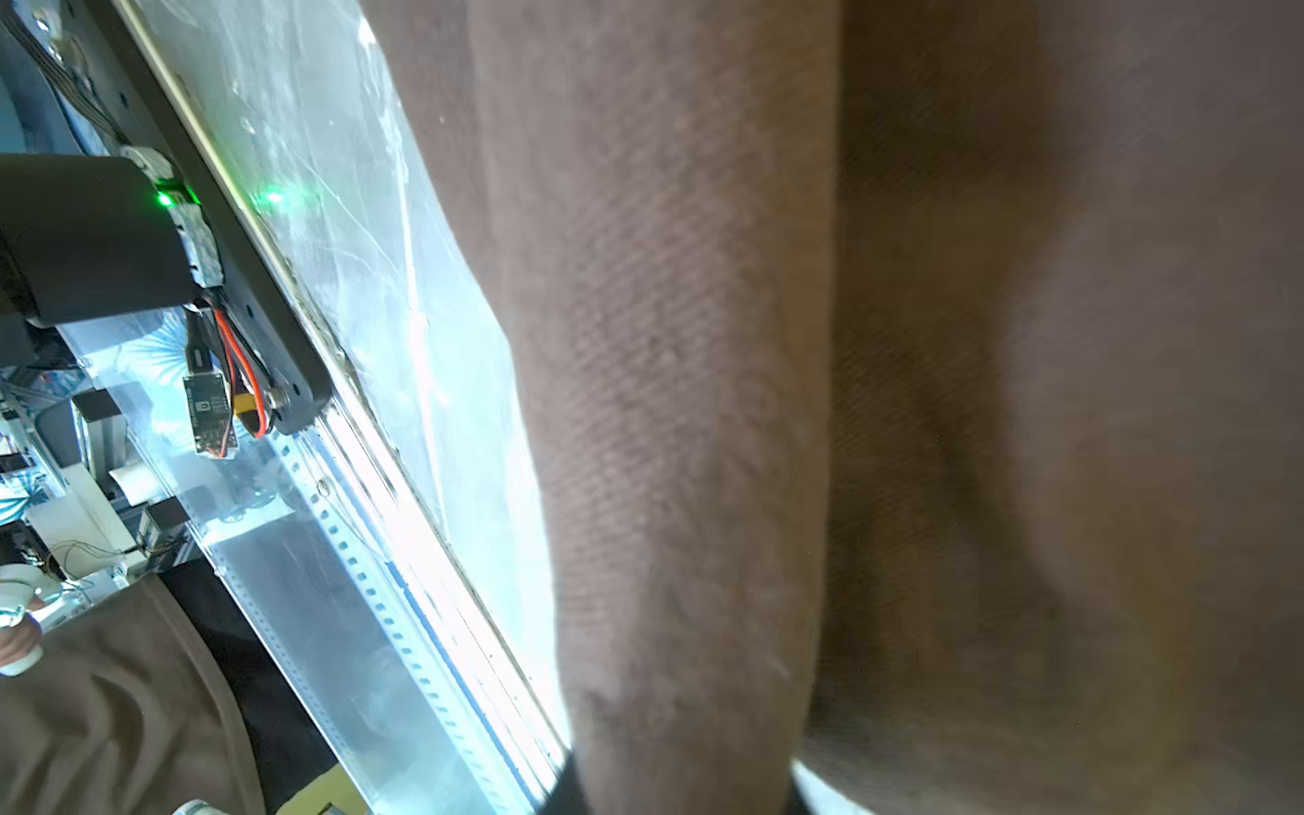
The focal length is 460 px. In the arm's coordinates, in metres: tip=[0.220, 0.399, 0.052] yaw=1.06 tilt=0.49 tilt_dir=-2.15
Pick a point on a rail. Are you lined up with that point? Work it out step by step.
Rail: at (423, 528)
Going straight down, the gripper lands at: (736, 530)
Error right in the image ≈ -0.164 m
Error up in the image ≈ -0.065 m
Image right, in the arm's axes = (cos(yaw), sin(yaw)) = (cos(1.06), sin(1.06)) = (0.489, 0.872)
Image up, in the arm's axes = (-sin(yaw), cos(yaw)) = (-0.872, 0.489)
Move = error right · image right + error up · image up = -0.164 · (0.489, 0.872) + (-0.065) · (-0.872, 0.489) = (-0.024, -0.175) m
New position = tip + move = (0.220, 0.399) + (-0.024, -0.175) = (0.196, 0.224) m
Length of the move = √((-0.024)² + (-0.175)²) = 0.177 m
Lined up (within 0.02 m)? 0.177 ≥ 0.02, so no
